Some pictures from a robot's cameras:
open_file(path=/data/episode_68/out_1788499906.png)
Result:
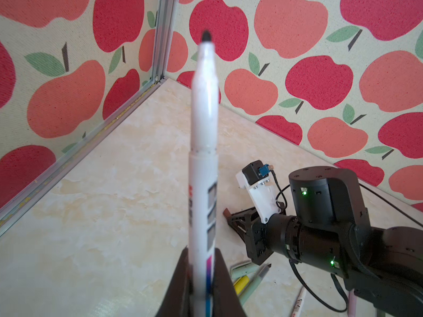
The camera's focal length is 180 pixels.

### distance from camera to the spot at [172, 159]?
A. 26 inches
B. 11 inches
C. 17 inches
C.

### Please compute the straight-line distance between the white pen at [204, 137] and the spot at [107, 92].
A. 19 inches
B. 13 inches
A.

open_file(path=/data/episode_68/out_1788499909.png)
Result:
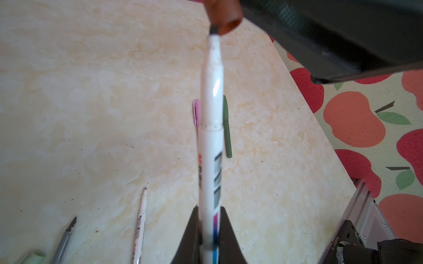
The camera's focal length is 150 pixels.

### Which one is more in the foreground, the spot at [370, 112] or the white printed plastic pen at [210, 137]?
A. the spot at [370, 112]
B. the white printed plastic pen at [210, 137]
B.

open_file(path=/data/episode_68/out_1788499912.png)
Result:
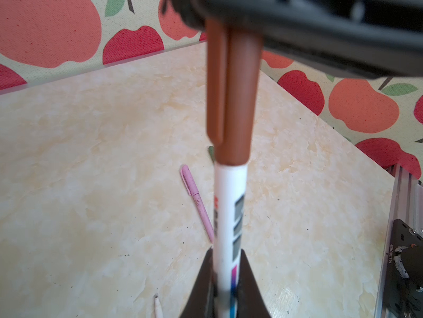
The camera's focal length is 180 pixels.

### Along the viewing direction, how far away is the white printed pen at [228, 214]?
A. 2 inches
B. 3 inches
A.

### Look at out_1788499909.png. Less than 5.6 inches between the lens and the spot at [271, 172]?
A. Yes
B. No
B.

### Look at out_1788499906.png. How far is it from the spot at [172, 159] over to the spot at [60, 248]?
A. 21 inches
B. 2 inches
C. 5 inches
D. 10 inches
D.

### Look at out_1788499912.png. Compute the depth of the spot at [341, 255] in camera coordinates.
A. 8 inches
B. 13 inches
B.

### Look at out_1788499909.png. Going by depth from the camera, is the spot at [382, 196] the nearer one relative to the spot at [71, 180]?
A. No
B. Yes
A.

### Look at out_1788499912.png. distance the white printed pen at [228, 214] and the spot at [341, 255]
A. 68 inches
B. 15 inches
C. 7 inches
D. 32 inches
B.

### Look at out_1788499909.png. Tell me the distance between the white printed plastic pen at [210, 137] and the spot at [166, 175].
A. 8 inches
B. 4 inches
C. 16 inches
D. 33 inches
A.

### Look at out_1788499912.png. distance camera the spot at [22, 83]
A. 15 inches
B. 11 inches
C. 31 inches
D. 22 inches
A.

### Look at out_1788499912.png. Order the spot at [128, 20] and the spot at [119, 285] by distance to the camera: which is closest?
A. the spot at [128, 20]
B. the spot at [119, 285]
B.

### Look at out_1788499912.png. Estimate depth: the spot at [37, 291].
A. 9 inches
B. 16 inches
A.

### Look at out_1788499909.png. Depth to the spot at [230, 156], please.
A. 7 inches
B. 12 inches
B.

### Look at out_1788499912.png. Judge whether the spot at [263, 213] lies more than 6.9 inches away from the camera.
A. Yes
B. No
A.

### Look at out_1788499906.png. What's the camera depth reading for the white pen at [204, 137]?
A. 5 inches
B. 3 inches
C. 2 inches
C.

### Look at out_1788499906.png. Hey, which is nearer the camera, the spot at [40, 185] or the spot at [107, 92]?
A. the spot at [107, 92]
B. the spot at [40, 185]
B.

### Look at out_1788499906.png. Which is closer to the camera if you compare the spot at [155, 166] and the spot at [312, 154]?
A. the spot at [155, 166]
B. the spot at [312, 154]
A.

